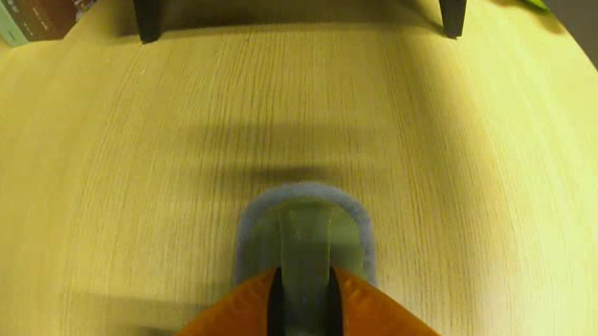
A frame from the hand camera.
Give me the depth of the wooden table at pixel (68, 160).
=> About 0.264 m.
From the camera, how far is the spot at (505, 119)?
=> About 0.254 m.
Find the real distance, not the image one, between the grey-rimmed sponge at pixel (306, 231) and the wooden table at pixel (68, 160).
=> About 0.241 m.
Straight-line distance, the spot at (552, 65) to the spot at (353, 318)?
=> About 0.355 m.
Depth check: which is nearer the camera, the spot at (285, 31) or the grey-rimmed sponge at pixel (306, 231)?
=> The grey-rimmed sponge at pixel (306, 231).
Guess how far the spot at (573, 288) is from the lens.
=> About 0.188 m.
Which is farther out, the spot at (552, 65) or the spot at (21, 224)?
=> The spot at (552, 65).
